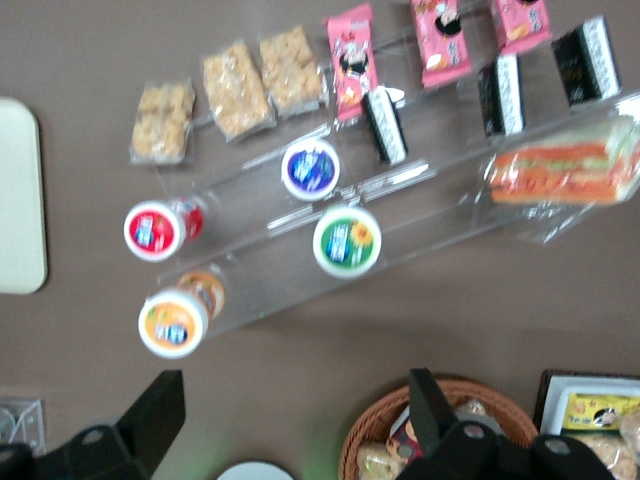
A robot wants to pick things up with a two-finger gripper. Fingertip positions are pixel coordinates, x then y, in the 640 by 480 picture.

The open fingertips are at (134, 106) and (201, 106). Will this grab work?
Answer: Yes

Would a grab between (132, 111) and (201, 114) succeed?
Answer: Yes

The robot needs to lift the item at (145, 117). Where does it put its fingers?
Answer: [[132, 119], [198, 125]]

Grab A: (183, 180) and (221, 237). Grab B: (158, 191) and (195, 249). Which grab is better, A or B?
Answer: B

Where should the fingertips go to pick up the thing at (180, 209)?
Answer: [[150, 192], [179, 262]]

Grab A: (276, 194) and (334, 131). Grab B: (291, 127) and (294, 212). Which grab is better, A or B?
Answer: A

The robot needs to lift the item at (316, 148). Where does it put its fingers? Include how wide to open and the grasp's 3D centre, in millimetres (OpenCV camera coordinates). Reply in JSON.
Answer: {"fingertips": [[278, 170], [345, 162]], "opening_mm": 69, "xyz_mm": [-13, -75, 390]}

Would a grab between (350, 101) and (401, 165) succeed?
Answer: Yes

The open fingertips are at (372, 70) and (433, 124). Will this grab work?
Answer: No

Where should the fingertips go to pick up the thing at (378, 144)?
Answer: [[358, 137], [405, 121]]

